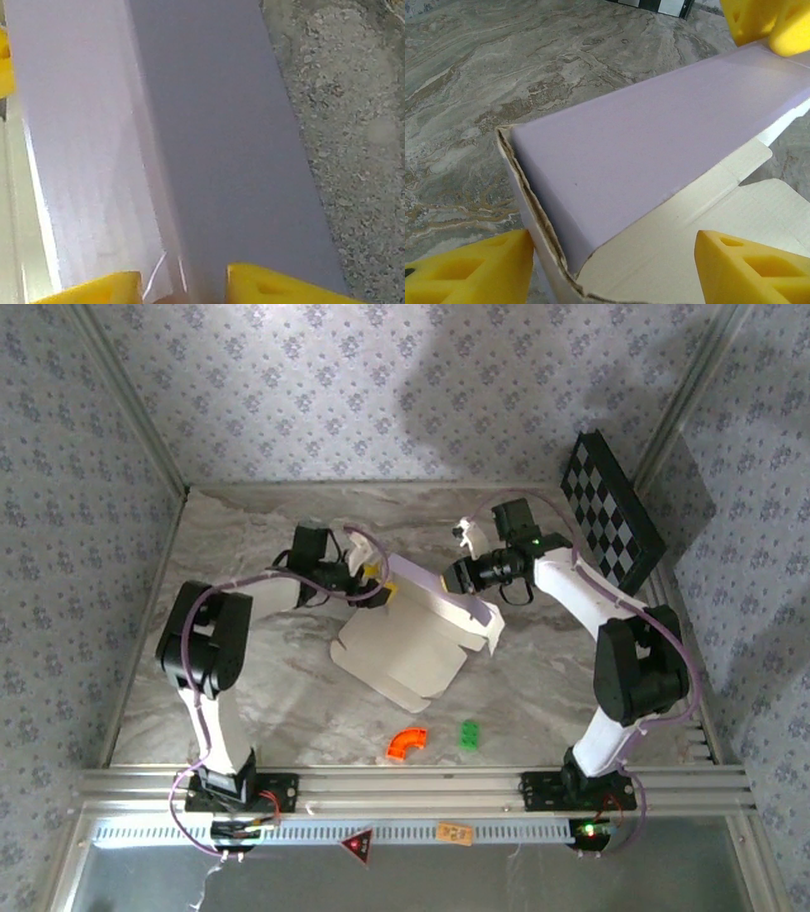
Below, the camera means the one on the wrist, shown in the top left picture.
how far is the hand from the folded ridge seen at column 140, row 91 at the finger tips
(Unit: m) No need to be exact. 0.04
